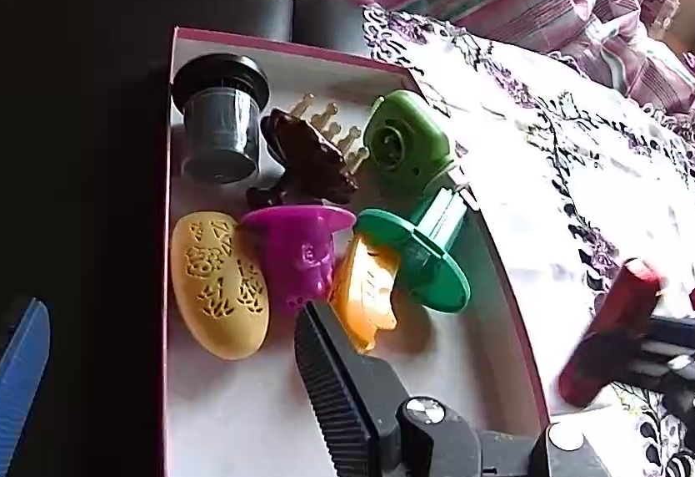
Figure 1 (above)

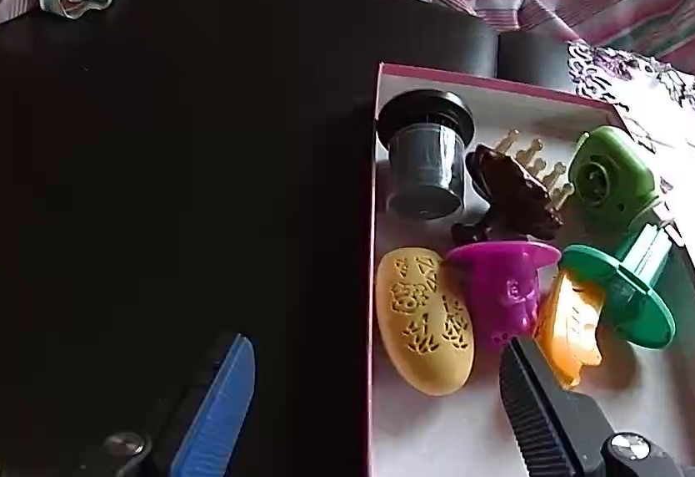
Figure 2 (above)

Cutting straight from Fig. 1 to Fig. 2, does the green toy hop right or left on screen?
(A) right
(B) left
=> (A)
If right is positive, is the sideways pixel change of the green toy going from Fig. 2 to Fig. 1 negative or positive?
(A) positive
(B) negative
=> (B)
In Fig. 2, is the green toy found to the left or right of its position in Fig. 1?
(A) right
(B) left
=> (A)
